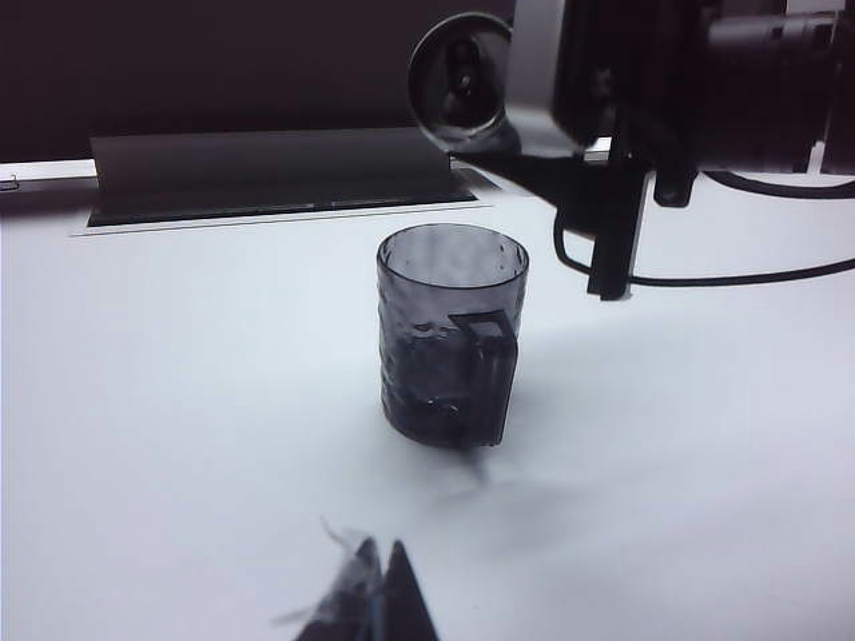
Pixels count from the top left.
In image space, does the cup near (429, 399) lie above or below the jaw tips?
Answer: Above.
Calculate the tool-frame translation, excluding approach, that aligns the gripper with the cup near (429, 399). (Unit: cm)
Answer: Right by 0.3 cm, down by 10.4 cm.
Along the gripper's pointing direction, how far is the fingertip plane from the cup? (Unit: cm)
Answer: Approximately 18.4 cm.
